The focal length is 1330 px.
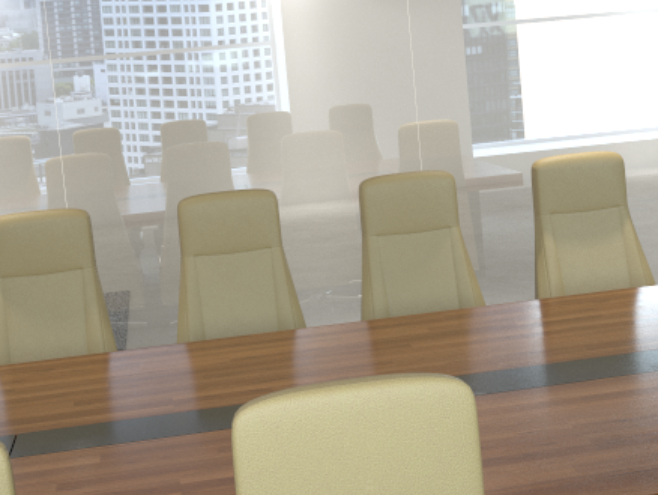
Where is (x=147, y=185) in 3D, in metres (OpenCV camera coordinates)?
(-1.00, -0.34, 7.44)

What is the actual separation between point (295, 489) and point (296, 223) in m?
5.28

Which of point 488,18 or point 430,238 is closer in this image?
point 430,238

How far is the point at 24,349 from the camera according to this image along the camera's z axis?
562 cm

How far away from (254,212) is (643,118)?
3041mm

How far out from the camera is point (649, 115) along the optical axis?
7788mm

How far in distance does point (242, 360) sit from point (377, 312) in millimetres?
1067

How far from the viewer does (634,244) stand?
602 cm

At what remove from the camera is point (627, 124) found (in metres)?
7.78

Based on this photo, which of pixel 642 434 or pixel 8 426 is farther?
pixel 8 426

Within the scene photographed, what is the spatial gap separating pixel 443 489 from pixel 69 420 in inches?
84.6

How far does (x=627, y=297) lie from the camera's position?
17.4 feet

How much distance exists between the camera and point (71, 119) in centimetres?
734

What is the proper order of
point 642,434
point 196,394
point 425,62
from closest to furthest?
1. point 642,434
2. point 196,394
3. point 425,62

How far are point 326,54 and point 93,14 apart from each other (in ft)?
4.26

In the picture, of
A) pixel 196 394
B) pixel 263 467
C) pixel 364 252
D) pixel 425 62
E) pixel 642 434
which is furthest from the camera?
pixel 425 62

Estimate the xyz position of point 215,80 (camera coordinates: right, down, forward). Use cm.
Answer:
(-63, -93, 742)

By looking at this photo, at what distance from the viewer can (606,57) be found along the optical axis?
770cm

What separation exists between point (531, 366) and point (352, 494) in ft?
6.92

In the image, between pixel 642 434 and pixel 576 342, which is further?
pixel 576 342

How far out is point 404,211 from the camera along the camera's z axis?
19.2 feet

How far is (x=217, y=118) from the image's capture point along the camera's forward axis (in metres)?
7.45

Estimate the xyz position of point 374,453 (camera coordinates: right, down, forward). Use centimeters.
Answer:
(8, 36, 235)
